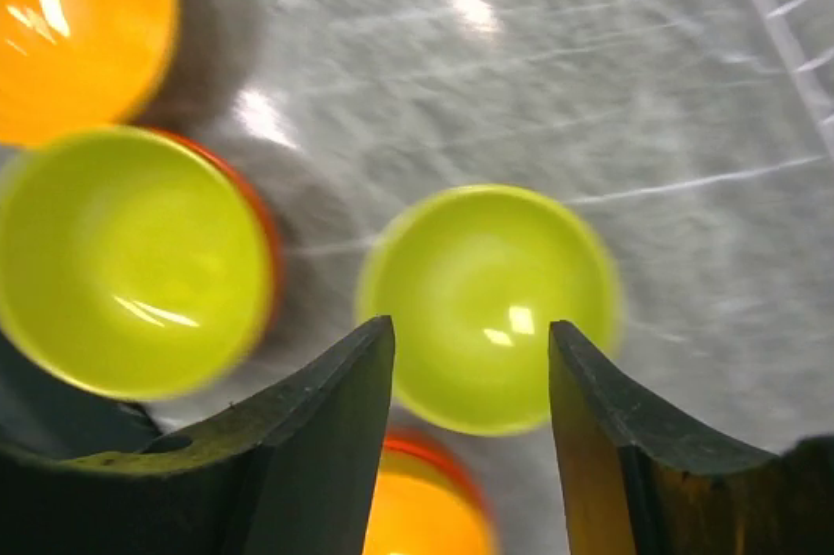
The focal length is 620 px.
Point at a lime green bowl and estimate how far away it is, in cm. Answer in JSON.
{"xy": [483, 265], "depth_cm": 30.5}
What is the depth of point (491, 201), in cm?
27.0
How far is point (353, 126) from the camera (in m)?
0.310
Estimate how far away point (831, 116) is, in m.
0.313
